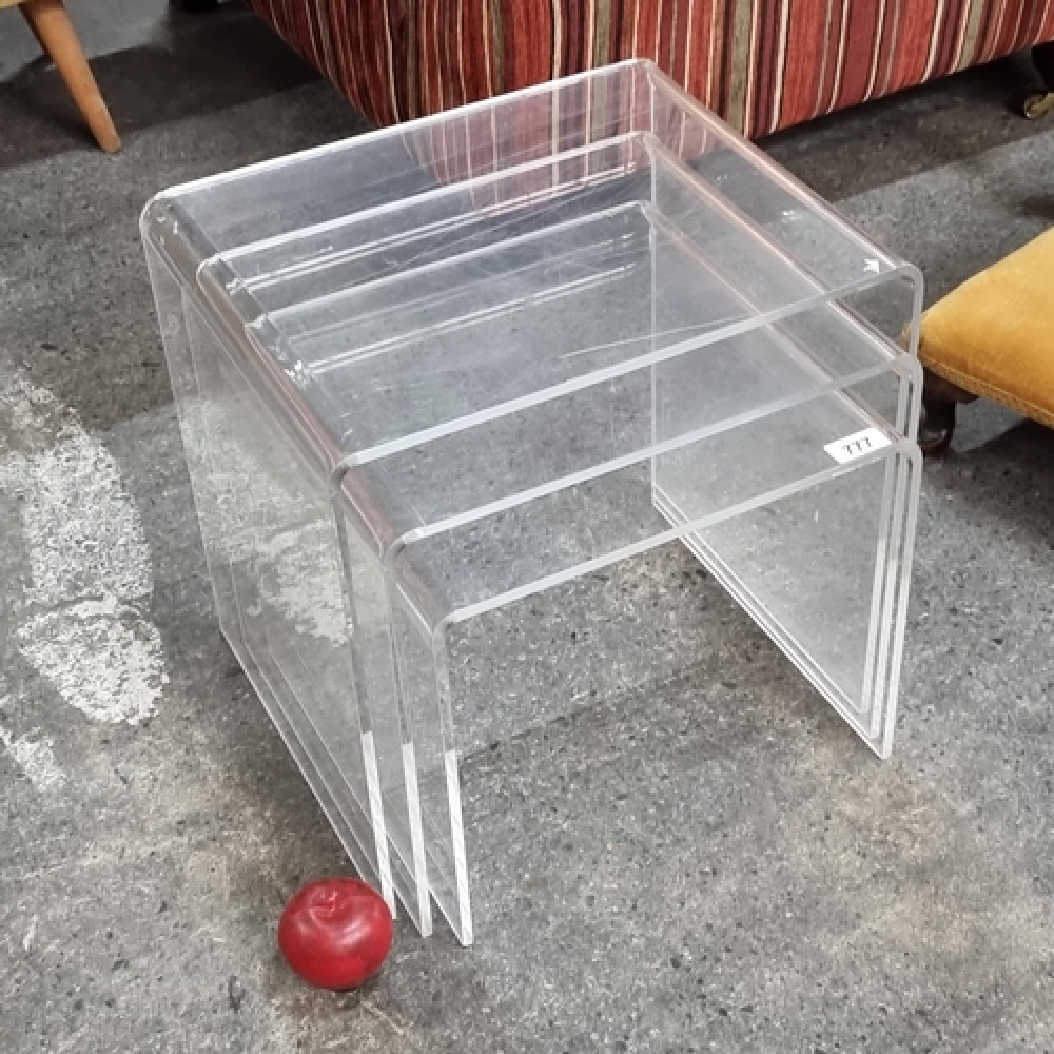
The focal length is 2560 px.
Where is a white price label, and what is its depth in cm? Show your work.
Position in the image: (856, 445)
Edges: (827, 452), (888, 437)
Apparent size = √((888 - 827)² + (452 - 437)²) = 63 px
Real size ≈ 4.1 cm
Depth = focal length · real size / apparent size = 2560 · 4.1 / 63 = 166.6 cm
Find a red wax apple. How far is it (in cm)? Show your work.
Position in the image: (336, 932)
Edges: (285, 958), (386, 907)
Apparent size = √((386 - 285)² + (958 - 907)²) = 113 px
Real size ≈ 7.1 cm
Depth = focal length · real size / apparent size = 2560 · 7.1 / 113 = 160.8 cm
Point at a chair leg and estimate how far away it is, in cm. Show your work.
Position in the image: (939, 414)
Edges: (930, 456), (945, 380)
Apparent size = √((945 - 930)² + (456 - 380)²) = 77 px
Real size ≈ 6.0 cm
Depth = focal length · real size / apparent size = 2560 · 6.0 / 77 = 199.5 cm
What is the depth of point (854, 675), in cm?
179.0
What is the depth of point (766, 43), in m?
2.226
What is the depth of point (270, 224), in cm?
171.0
